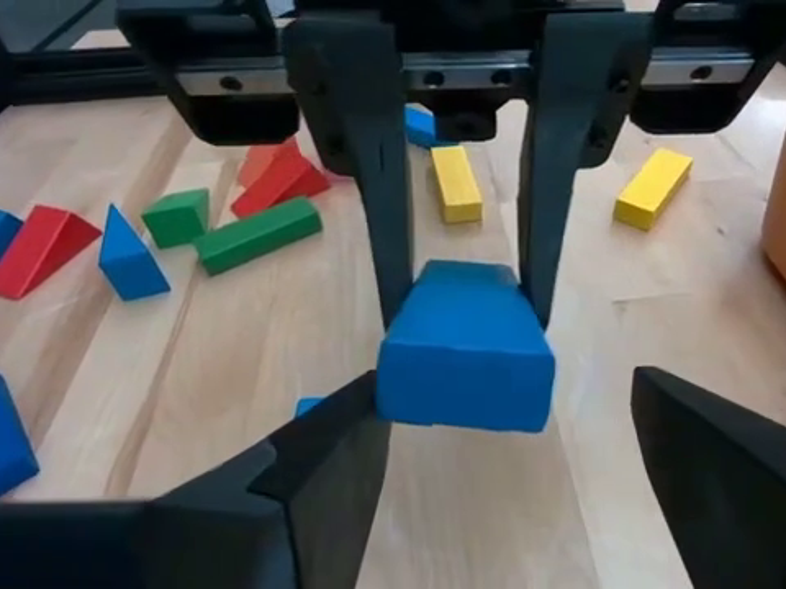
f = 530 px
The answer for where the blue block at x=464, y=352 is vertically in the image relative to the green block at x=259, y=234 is down.
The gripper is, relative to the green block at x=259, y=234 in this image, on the right.
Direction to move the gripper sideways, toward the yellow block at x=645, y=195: right.
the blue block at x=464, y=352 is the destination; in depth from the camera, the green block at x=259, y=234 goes closer
